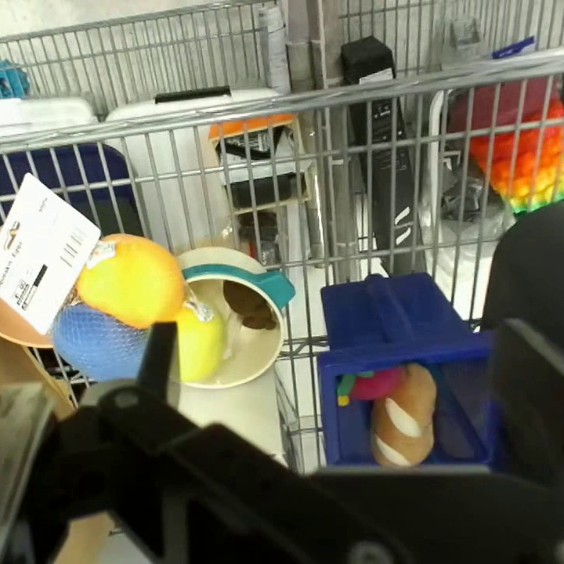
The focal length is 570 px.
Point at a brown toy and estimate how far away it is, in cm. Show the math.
Location: (404, 410)
Edges: (372, 413), (432, 417)
Apparent span = √((432 - 372)² + (417 - 413)²) = 60 px
Physical span ≈ 5.6 cm
Depth = focal length · physical span / apparent span = 570 · 5.6 / 60 = 53.2 cm
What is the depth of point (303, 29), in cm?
92.7
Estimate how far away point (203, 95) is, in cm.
86.2
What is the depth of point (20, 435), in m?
0.10
